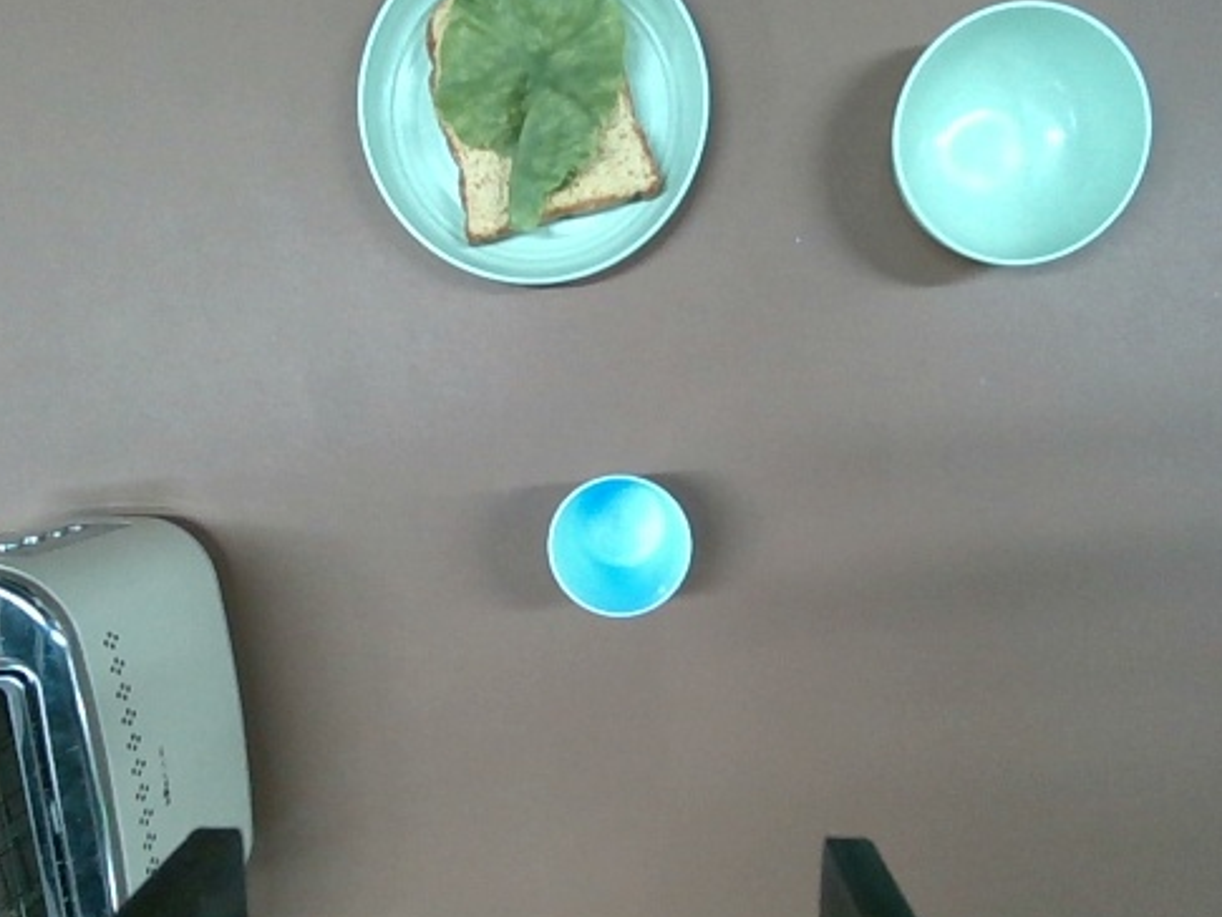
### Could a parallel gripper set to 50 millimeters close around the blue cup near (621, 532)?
no

